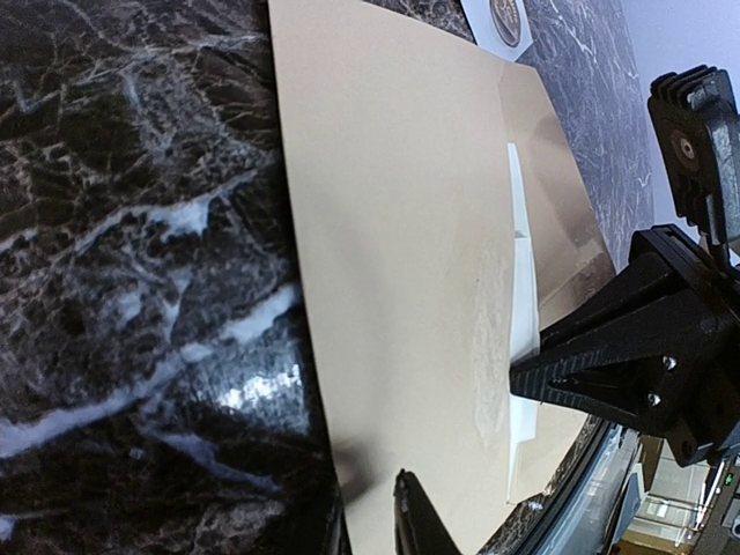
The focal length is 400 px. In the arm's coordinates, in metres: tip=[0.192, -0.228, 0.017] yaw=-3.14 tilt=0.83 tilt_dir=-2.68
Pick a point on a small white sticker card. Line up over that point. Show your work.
Small white sticker card: at (500, 23)
Where the gripper would land: (352, 480)
Offset right in the image ~ 0.089 m
Offset up in the image ~ 0.160 m
Image right, in the arm's axes = (cos(yaw), sin(yaw)) = (cos(-3.14), sin(-3.14)) = (-1.000, -0.002)
Image up, in the arm's axes = (-sin(yaw), cos(yaw)) = (0.002, -1.000)
Move = offset right * image right + offset up * image up = 0.089 * (-1.000, -0.002) + 0.160 * (0.002, -1.000) = (-0.089, -0.160) m
Goal = tip + move = (0.192, -0.228) + (-0.089, -0.160) = (0.103, -0.388) m
Length of the move = sqrt((-0.089)**2 + (-0.160)**2) = 0.183 m
Lined up before moving (within 0.02 m)? 0.183 >= 0.02, so no
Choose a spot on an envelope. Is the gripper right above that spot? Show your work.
Envelope: at (399, 124)
Where the gripper would land: (352, 480)
Offset right in the image ~ 0.019 m
Offset up in the image ~ 0.094 m
Image right, in the arm's axes = (cos(yaw), sin(yaw)) = (cos(-3.14), sin(-3.14)) = (-1.000, -0.002)
Image up, in the arm's axes = (-sin(yaw), cos(yaw)) = (0.002, -1.000)
Move = offset right * image right + offset up * image up = 0.019 * (-1.000, -0.002) + 0.094 * (0.002, -1.000) = (-0.019, -0.094) m
Goal = tip + move = (0.192, -0.228) + (-0.019, -0.094) = (0.173, -0.322) m
Length of the move = sqrt((-0.019)**2 + (-0.094)**2) = 0.096 m
Lined up (within 0.02 m)? 0.096 >= 0.02, so no
